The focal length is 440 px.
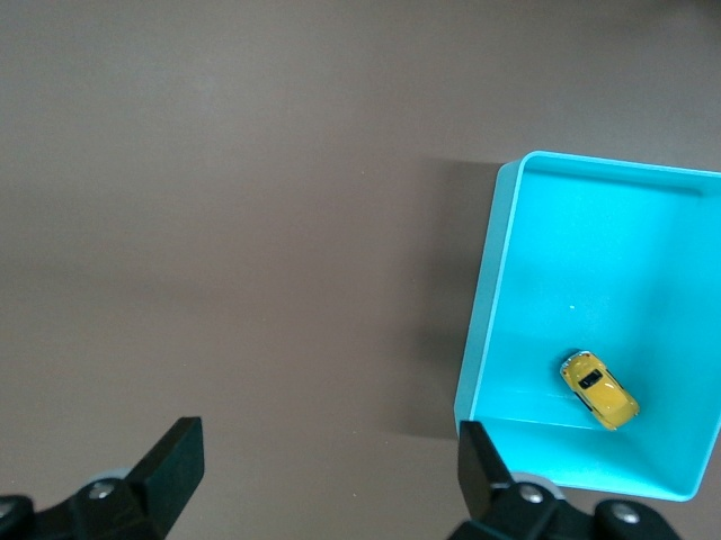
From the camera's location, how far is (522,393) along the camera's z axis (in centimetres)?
52.2

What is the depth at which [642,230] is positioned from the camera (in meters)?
0.473

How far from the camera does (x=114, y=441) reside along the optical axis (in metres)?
0.549

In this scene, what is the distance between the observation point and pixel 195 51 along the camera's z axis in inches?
17.53

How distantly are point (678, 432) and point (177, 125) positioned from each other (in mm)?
616

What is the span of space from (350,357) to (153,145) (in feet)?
1.054

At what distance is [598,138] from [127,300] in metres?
0.553

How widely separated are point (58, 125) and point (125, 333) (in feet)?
0.793

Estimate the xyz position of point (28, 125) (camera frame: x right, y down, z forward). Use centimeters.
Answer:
(-36.1, -15.8, 46.6)

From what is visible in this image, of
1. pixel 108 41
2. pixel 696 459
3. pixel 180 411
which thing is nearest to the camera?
pixel 696 459

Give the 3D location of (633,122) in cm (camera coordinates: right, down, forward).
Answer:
(28.1, -15.6, 44.9)

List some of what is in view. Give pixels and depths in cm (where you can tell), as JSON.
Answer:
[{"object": "yellow beetle car", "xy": [599, 390], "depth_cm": 47.7}, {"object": "teal bin", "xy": [507, 281]}]

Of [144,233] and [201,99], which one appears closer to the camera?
[201,99]

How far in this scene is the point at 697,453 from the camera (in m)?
0.418

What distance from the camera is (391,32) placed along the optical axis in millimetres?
437

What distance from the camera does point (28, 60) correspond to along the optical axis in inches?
17.76

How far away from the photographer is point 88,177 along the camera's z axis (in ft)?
1.563

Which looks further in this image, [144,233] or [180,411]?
[180,411]
